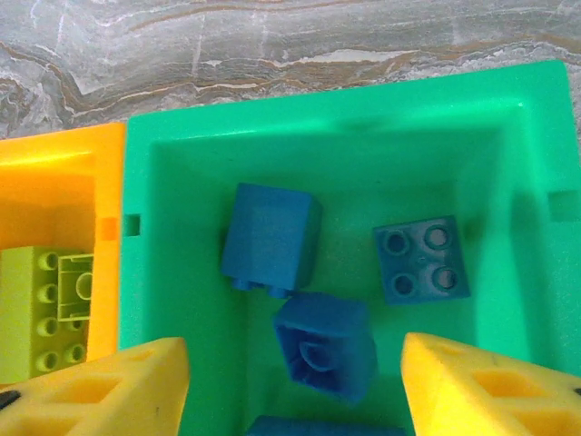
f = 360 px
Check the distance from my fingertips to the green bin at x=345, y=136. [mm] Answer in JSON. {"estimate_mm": 62}
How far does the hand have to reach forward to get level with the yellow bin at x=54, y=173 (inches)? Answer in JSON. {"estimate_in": 2.6}
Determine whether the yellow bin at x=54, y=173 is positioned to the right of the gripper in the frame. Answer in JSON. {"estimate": false}
